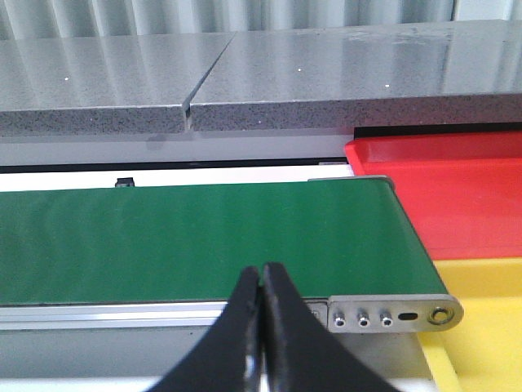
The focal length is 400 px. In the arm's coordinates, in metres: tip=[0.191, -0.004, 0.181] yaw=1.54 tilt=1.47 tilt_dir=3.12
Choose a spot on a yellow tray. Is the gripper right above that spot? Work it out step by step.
Yellow tray: at (475, 357)
Going straight down, the gripper lands: below the picture
Gap right in the picture ~ 0.143 m
Gap up in the picture ~ 0.113 m
Picture right, in the arm's axes = (cos(yaw), sin(yaw)) = (cos(1.54), sin(1.54)) = (0.031, 1.000)
Picture up, in the arm's axes = (-sin(yaw), cos(yaw)) = (-1.000, 0.031)
Move = gap right * picture right + gap up * picture up = 0.143 * (0.031, 1.000) + 0.113 * (-1.000, 0.031) = (-0.109, 0.147) m
Target = tip + move = (0.191, -0.004) + (-0.109, 0.147) = (0.082, 0.143) m
Distance to move = sqrt((-0.109)**2 + 0.147**2) = 0.183 m
Lined up (within 0.02 m)? 0.183 >= 0.02, so no
